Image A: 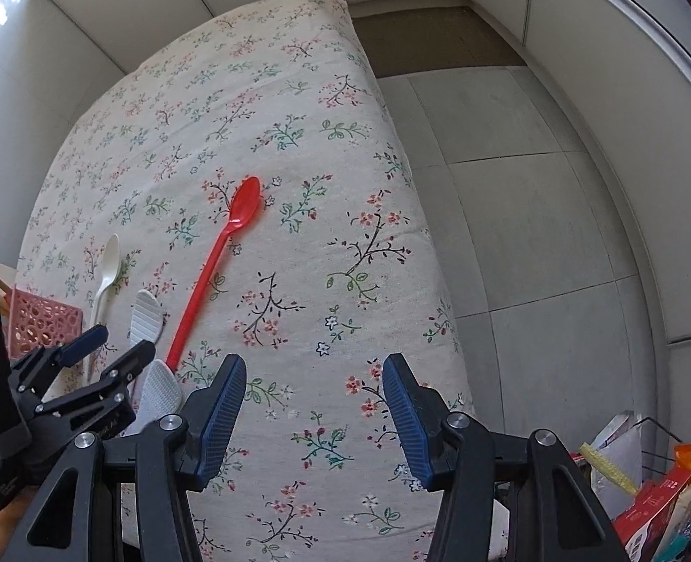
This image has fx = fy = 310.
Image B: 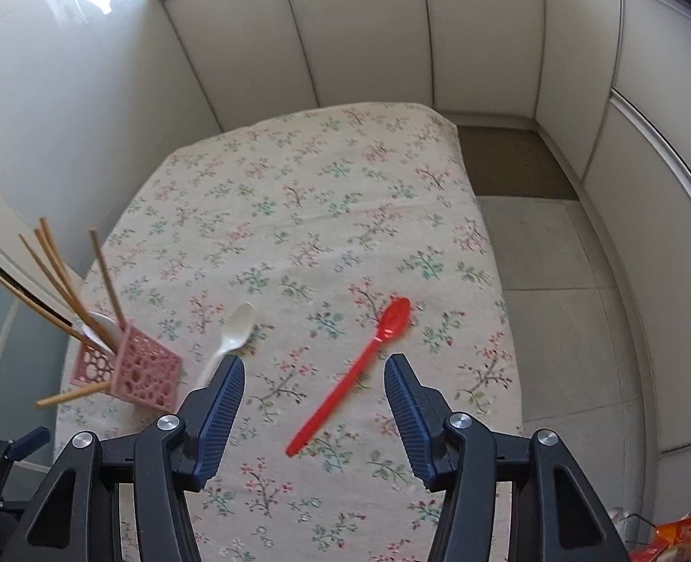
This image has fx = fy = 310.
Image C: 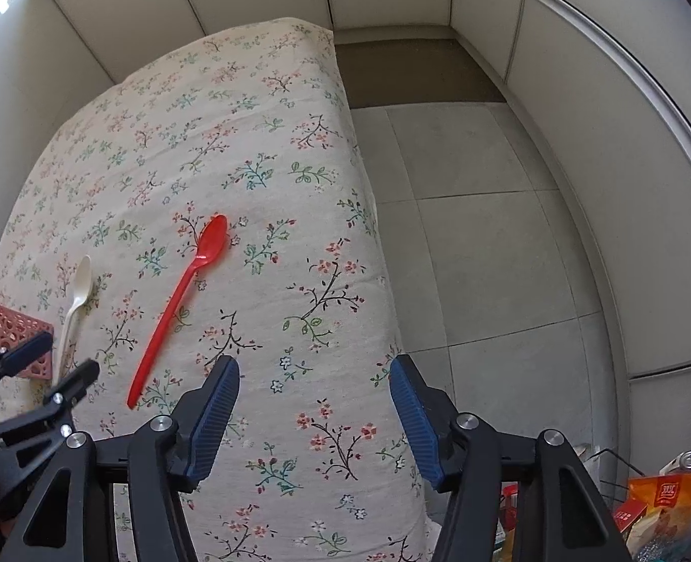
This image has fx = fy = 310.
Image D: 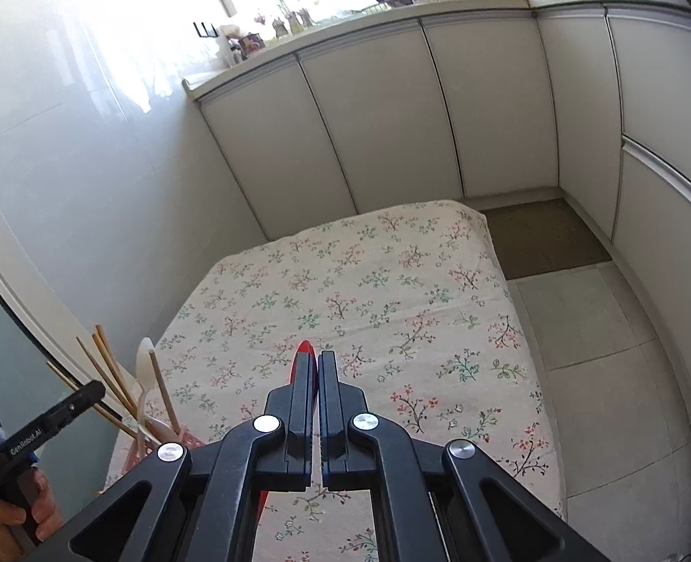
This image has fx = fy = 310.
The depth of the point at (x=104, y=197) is 550 mm.
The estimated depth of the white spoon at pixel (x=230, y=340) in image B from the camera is 319 mm.
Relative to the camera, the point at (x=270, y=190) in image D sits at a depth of 1127 mm.
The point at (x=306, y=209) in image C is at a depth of 252 mm.
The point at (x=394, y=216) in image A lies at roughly 218 mm from the camera.
